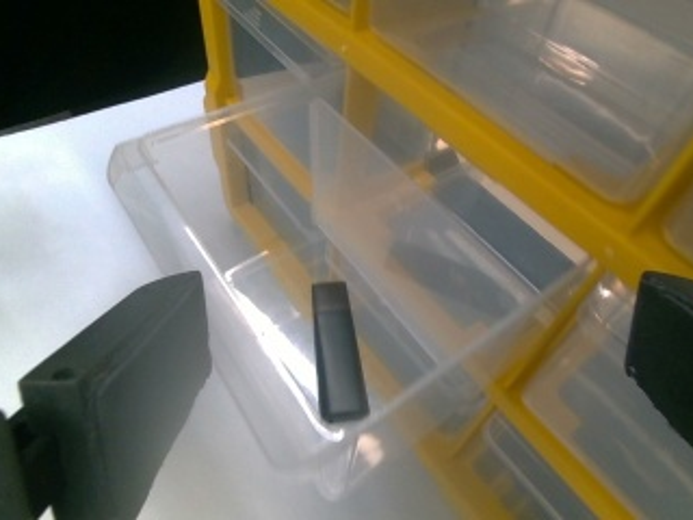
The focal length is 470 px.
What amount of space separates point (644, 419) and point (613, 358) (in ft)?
0.076

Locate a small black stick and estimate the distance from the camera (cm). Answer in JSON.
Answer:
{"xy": [338, 349], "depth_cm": 19.2}

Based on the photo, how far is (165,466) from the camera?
27.8cm

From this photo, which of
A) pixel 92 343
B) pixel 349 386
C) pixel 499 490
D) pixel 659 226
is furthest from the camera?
pixel 499 490

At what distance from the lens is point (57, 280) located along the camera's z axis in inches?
13.92

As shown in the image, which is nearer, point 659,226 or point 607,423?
point 659,226

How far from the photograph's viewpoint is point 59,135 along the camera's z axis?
45.3 cm

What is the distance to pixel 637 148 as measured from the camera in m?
0.120

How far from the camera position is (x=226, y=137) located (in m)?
0.176

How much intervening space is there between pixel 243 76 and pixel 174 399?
0.246 meters

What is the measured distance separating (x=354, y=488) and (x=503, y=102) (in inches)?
8.96

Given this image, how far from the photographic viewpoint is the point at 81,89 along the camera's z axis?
132.6cm

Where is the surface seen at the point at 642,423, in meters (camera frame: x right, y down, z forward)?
(0.097, 0.054, 0.148)

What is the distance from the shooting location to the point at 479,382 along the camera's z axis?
0.185m

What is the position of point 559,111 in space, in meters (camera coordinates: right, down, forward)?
(0.062, -0.043, 0.133)

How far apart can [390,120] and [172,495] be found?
234mm

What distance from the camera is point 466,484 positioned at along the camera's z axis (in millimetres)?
256

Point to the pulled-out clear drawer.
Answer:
(243, 293)
